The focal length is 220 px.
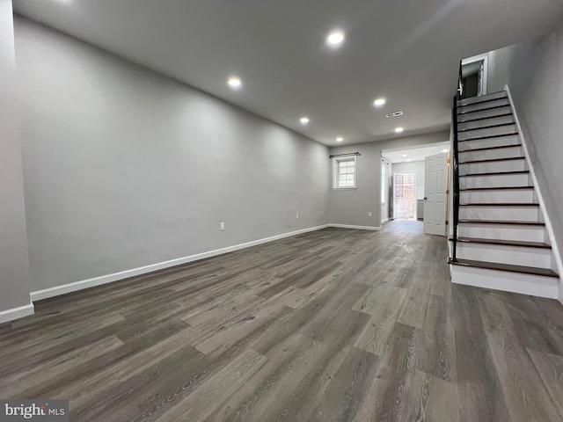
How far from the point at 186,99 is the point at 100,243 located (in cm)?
218

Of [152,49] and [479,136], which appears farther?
[479,136]

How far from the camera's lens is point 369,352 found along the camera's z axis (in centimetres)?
139

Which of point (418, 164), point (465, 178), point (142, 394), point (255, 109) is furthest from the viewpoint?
point (418, 164)

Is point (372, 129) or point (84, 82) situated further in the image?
point (372, 129)

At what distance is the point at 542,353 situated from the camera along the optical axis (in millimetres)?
1366

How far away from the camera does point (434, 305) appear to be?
77.9 inches

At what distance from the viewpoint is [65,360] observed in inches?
52.5

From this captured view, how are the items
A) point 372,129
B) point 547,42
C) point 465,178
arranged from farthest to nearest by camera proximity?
1. point 372,129
2. point 465,178
3. point 547,42

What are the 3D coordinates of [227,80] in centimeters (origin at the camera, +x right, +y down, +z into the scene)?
(-75, -180, 309)

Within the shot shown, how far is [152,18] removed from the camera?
2021 millimetres

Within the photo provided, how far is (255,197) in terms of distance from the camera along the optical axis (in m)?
4.46

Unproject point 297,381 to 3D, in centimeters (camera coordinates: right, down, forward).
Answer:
(8, 89, 117)

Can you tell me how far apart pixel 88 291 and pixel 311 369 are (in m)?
2.40

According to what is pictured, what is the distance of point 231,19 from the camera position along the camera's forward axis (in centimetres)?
204

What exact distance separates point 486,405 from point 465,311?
1.05 meters

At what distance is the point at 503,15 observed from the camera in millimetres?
2037

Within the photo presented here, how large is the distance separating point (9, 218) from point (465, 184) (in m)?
5.16

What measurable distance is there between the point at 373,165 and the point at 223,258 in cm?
494

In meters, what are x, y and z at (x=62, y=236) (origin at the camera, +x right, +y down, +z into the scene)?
(-2.17, 0.26, 2.22)

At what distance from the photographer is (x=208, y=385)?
1146 millimetres

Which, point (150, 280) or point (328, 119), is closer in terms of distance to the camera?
point (150, 280)

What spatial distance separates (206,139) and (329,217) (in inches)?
188
